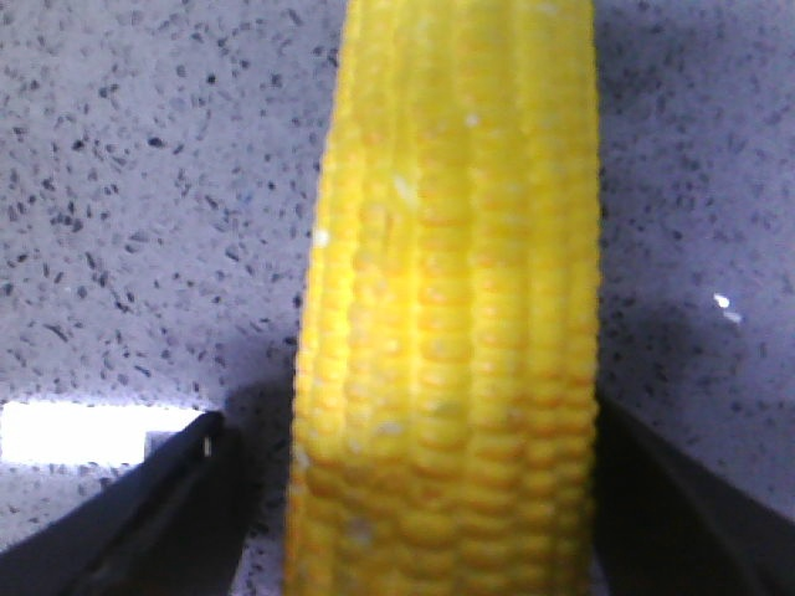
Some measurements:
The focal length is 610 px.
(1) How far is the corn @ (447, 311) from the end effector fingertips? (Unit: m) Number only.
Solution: 0.043
